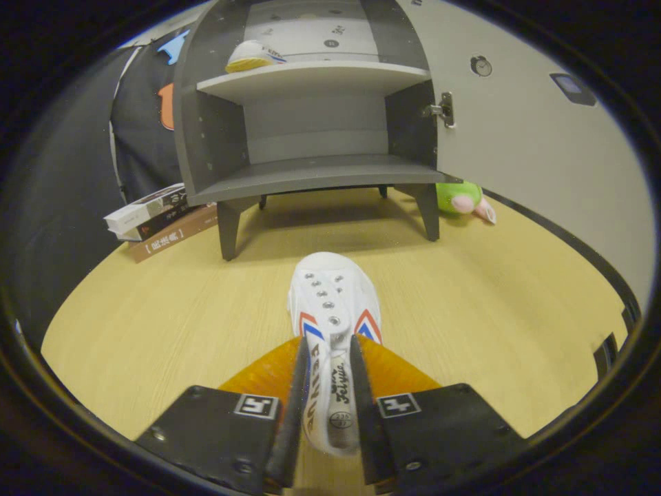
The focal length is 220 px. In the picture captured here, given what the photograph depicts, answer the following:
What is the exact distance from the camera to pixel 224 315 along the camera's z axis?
22.3 centimetres

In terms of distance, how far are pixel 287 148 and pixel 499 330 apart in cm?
55.0

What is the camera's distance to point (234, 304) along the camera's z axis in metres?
0.238

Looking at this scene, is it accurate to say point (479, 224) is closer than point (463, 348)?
No

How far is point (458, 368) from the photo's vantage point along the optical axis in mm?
139

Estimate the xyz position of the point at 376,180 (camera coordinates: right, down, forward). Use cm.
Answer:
(5.7, -9.4, 25.4)

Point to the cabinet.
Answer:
(317,176)

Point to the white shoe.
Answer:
[332,331]

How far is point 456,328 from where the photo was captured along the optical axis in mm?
183

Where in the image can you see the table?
(153,324)

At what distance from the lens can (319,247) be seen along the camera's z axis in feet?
1.154

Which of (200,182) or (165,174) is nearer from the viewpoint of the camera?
(200,182)

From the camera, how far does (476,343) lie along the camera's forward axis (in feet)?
0.524

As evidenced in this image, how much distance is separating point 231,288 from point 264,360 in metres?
0.185

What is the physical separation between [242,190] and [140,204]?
392 mm

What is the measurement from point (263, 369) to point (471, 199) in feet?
1.446

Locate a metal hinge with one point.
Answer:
[445, 109]

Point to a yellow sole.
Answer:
(243, 65)

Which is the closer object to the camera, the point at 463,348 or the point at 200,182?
the point at 463,348

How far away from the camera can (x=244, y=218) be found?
49.7 cm

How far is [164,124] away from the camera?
1.736 feet

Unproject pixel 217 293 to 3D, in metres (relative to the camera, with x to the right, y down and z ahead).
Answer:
(-0.146, 0.068, 0.255)
